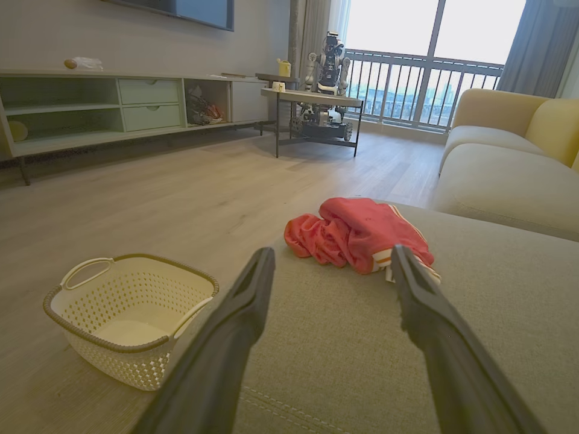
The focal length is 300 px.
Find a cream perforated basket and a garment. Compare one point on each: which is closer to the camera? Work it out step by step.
Cream perforated basket: pixel (122, 312), depth ≈ 72.2 cm
Garment: pixel (353, 237), depth ≈ 35.2 cm
Comparison: 35.2 < 72.2
Closer to the camera: garment
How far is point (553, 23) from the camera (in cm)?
290.2
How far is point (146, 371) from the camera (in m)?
0.513
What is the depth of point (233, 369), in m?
0.068
